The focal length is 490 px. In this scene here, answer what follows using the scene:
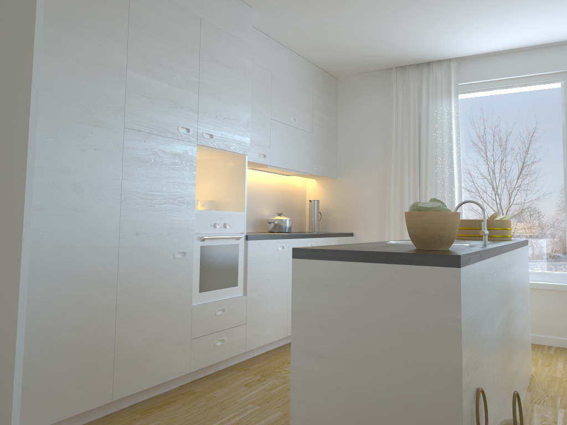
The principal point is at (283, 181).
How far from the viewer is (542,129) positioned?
15.0 feet

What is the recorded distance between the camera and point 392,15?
389 centimetres

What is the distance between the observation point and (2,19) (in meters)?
1.31

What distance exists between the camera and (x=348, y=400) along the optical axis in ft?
5.46

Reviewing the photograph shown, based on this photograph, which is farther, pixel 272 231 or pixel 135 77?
pixel 272 231

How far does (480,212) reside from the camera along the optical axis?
480cm

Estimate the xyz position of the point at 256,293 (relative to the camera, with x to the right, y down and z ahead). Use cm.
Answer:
(-20, 85, 373)

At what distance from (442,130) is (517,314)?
2.45m

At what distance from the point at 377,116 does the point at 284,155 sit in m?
1.36

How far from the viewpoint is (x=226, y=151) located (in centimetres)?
350

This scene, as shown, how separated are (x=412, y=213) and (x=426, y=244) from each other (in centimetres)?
12

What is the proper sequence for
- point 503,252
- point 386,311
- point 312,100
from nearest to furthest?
point 386,311
point 503,252
point 312,100

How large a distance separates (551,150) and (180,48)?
3.48m

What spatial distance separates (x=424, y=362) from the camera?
154 centimetres

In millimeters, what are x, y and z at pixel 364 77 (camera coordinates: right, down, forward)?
(896, -1155, 5448)

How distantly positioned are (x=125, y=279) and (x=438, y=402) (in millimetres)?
1766

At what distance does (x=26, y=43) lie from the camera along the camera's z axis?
1242 millimetres

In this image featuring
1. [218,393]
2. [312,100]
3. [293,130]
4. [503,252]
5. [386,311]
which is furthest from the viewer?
[312,100]

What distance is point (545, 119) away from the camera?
4570mm

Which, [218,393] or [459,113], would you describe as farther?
[459,113]

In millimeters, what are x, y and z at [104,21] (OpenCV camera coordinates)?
(-947, -845, 2591)

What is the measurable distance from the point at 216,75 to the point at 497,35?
256 cm
